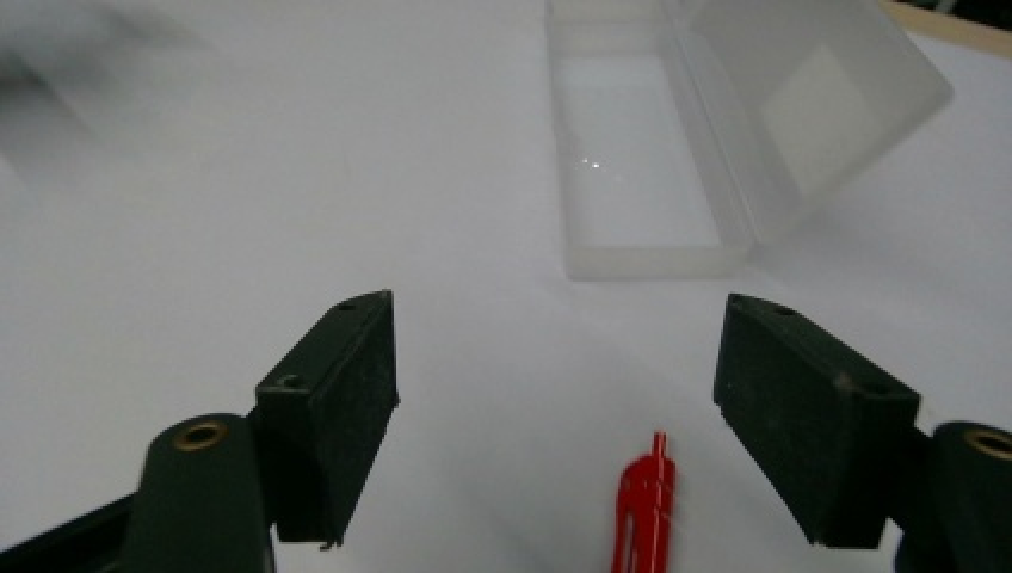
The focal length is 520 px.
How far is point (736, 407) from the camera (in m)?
0.09
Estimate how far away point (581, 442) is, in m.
0.17
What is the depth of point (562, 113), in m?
0.28
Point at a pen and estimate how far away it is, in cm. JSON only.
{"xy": [645, 507], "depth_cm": 15.2}
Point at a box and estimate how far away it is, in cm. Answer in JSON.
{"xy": [669, 132], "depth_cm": 26.8}
